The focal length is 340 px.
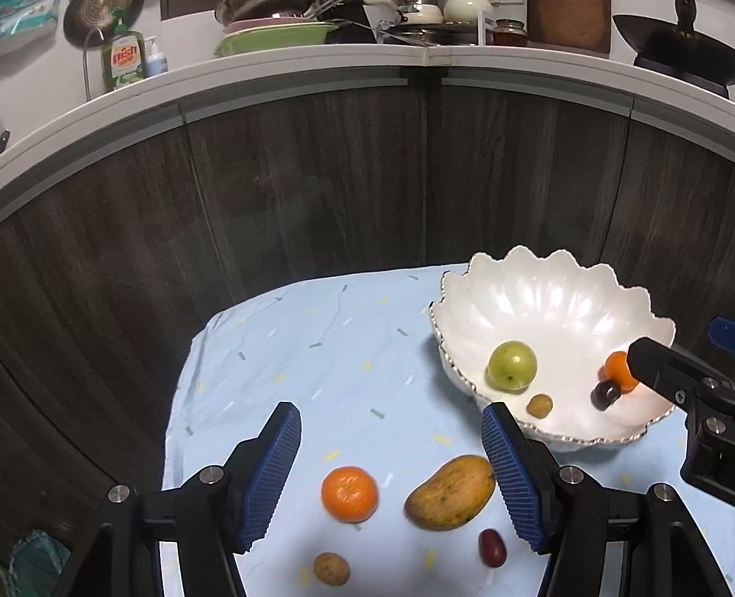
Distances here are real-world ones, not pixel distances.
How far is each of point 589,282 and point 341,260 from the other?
427 millimetres

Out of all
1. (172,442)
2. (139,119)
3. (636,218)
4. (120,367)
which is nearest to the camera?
(172,442)

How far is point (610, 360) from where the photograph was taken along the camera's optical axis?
0.283m

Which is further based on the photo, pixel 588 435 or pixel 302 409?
pixel 302 409

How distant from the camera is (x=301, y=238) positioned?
1.832 ft

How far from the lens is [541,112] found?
0.422 metres

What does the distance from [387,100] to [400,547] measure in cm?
63.1

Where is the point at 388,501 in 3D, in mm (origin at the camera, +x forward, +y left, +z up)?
(241, -15, -164)

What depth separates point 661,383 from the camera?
0.091 meters

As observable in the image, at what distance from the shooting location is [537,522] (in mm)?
59

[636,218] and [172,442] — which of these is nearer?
[172,442]

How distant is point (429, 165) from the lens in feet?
2.162

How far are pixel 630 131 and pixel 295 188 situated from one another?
0.505 metres

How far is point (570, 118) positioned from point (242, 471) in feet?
1.808

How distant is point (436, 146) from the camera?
0.619m

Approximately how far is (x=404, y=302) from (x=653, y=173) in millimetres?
405

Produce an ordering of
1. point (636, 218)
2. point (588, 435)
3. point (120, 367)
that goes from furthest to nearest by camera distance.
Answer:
point (120, 367) > point (636, 218) > point (588, 435)

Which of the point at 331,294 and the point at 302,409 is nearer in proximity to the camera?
the point at 302,409

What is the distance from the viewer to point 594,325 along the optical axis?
0.359m

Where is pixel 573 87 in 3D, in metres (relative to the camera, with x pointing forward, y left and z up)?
(0.359, -0.289, 0.313)

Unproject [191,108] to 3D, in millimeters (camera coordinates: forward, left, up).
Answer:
(347, 228, 245)

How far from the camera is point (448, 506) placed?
209 mm

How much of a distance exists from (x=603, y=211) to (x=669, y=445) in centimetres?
34.7
